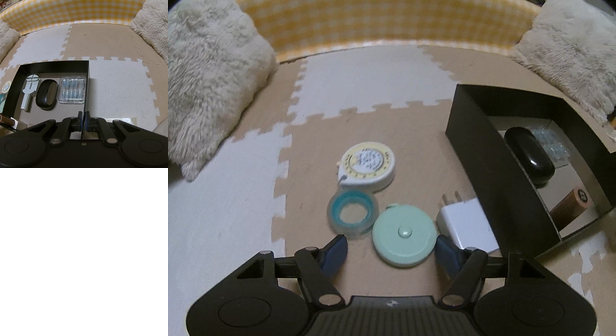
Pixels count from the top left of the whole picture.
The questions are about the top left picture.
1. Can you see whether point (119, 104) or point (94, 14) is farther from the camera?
Point (94, 14).
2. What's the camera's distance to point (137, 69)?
Around 10.6 inches.
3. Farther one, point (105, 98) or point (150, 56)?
Point (150, 56).
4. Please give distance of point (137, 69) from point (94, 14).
Around 14.3 inches.
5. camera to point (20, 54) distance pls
Around 14.9 inches.
